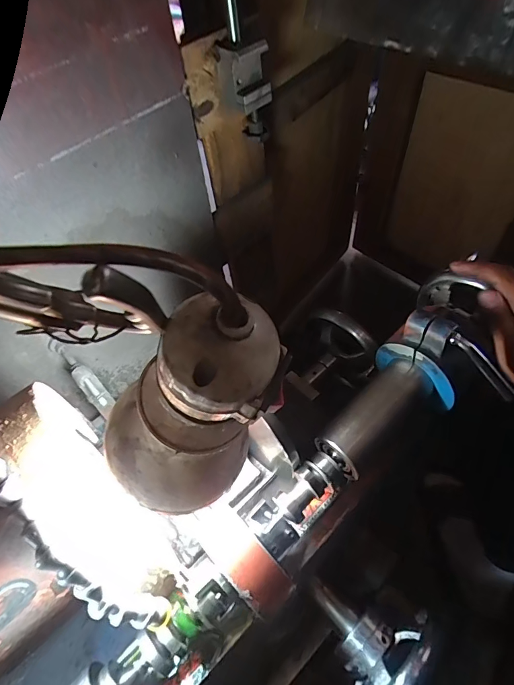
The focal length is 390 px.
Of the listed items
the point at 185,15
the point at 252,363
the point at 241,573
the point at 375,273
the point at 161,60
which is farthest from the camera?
the point at 375,273

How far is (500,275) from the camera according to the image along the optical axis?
33.4 cm

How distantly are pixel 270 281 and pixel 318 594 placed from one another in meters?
0.829

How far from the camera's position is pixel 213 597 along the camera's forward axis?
27.6 centimetres

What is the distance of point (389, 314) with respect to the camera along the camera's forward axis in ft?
4.666

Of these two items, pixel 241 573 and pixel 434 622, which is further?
pixel 434 622

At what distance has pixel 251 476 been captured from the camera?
1.330 feet

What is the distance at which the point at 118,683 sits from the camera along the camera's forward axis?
25.3 cm

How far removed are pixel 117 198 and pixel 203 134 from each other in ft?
0.552

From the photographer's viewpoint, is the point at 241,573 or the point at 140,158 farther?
the point at 140,158

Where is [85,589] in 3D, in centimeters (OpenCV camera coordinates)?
(-8.7, 12.5, 19.9)

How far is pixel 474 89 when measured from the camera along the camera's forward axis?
2.805 feet

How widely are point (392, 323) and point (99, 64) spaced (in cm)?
125.2

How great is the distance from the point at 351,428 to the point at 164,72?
415mm

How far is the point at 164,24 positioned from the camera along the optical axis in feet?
1.308

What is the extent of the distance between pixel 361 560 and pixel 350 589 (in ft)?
0.184

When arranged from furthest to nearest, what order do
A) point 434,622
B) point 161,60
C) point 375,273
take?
point 375,273 → point 434,622 → point 161,60

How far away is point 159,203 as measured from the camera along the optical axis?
503 mm

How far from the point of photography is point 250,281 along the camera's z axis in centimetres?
110.4

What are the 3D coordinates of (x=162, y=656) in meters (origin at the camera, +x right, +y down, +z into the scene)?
(-0.062, 0.206, 0.258)

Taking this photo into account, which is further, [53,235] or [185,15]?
[185,15]

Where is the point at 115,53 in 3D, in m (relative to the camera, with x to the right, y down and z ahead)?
(-0.138, -0.282, 0.382)

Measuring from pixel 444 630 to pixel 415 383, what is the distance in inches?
24.66
